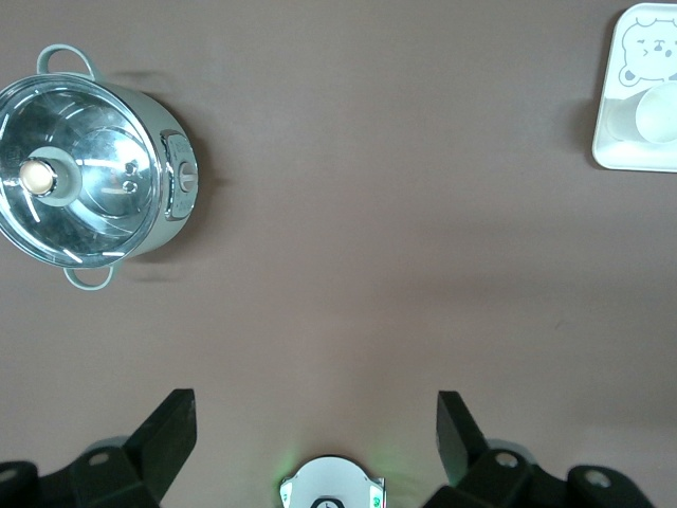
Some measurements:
Input: Need the farther of point (72,121) and point (379,332) from the camera.
Output: point (379,332)
Input: What depth would a depth sensor at the camera report for point (142,346)? Report lengths in inches.
Output: 28.0 inches
Input: Give me the depth of point (522,209). Report lengths in inches.
Output: 25.0 inches
Input: Depth to point (41,482), please. Report lengths in inches.
Output: 4.1 inches
Input: Taking depth into account, what's the distance between point (379,332) and point (584,362)? Report lengths in inches.
Output: 13.8 inches
Input: distance point (563,272) and point (522,209)
Report lengths in inches.
Output: 5.0 inches
Input: camera to point (584,362) distance pls
Report lengths in inches.
Output: 27.0 inches
